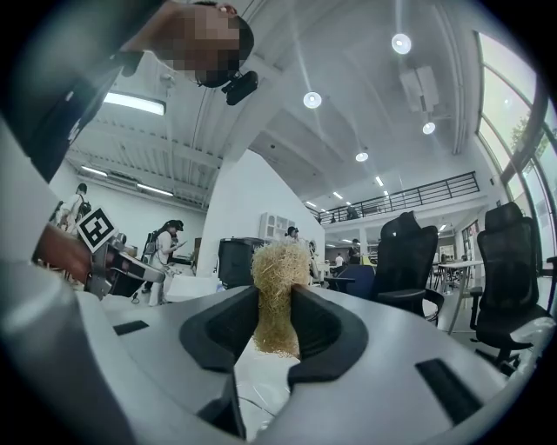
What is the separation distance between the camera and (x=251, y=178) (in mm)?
3191

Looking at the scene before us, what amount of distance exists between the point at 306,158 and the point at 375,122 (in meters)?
3.610

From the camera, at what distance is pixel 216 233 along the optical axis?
71.75 inches

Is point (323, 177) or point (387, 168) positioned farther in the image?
point (323, 177)

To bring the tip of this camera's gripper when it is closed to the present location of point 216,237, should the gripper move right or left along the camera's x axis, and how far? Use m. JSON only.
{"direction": "left", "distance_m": 0.881}

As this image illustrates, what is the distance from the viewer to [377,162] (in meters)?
5.313

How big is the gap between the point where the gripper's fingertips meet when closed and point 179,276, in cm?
163.0

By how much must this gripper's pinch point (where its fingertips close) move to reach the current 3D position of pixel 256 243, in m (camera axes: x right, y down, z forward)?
(-0.255, 0.273, 1.523)

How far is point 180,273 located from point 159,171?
297.1cm

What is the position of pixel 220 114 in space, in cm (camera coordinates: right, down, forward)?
(-78.5, -145.1, 146.4)

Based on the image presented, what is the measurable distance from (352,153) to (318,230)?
4.283 metres

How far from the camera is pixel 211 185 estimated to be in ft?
9.823

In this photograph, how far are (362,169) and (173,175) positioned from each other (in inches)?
316.46

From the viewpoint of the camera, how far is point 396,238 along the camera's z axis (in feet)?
2.388

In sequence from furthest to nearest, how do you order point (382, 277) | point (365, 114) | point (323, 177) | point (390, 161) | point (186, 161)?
point (323, 177)
point (390, 161)
point (365, 114)
point (186, 161)
point (382, 277)

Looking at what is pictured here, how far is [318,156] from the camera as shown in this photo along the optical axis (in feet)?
20.333

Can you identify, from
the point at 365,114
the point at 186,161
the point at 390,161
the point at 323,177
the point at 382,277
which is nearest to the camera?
the point at 382,277

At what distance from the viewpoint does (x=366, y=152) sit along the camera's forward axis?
5071 mm

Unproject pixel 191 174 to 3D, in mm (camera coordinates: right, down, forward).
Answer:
(-2204, -1127, 2927)

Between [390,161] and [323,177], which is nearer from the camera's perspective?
[390,161]

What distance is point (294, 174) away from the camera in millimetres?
7481

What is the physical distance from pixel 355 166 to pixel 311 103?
4.396 m

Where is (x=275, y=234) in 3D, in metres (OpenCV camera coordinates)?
(-0.037, 0.391, 3.149)

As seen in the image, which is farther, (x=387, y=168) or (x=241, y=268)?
(x=387, y=168)

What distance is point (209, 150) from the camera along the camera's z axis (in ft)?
7.114

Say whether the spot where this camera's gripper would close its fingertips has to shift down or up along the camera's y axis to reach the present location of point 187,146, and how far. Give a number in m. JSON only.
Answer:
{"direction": "up", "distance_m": 1.413}

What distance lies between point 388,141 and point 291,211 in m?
5.456
